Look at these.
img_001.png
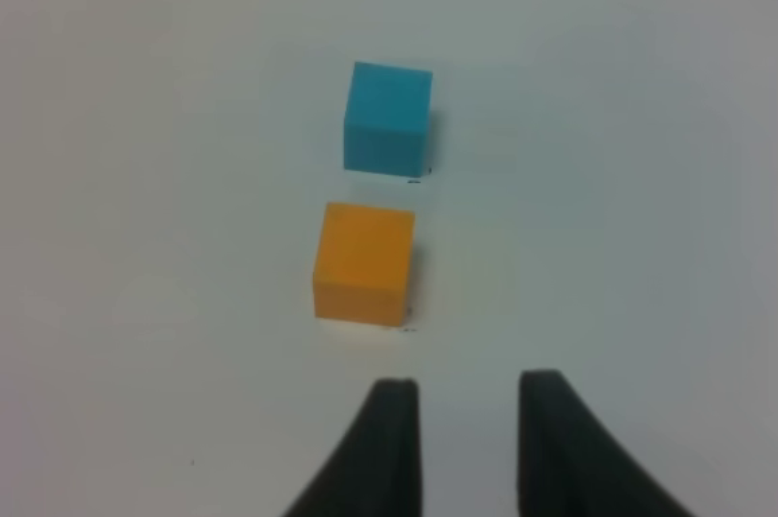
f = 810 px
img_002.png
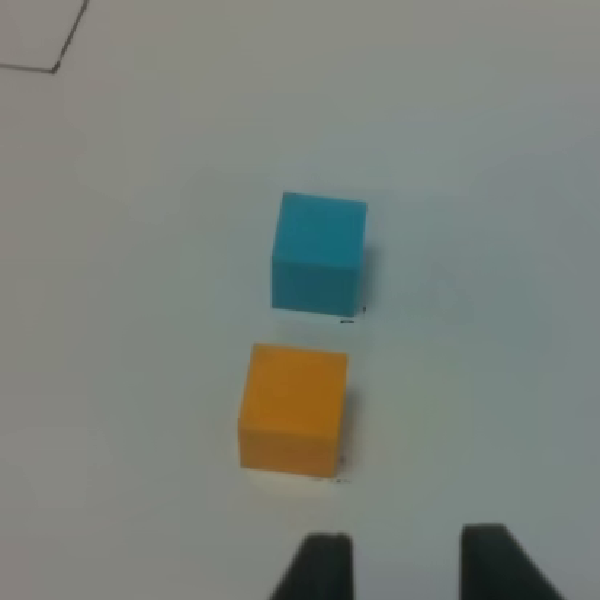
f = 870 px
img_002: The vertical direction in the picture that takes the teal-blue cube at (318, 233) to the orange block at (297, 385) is down.
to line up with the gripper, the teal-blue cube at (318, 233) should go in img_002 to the right.
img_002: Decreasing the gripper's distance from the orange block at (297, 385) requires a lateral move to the left.
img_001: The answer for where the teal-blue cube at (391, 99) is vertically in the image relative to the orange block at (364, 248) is up.
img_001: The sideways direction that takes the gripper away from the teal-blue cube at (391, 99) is right.
